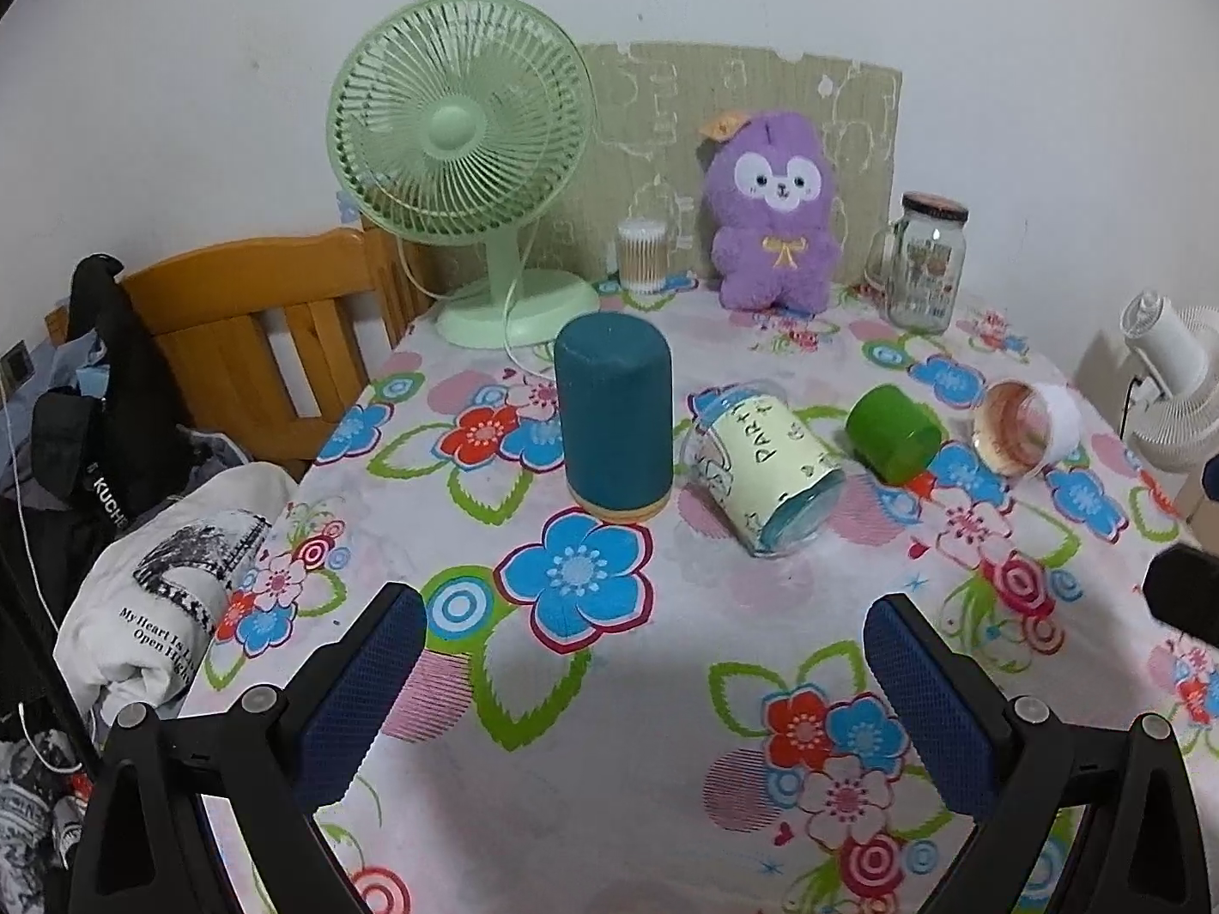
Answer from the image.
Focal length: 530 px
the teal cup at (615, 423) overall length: 11.7 centimeters
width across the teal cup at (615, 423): 6.0 centimeters
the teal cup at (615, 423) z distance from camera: 26.3 centimeters
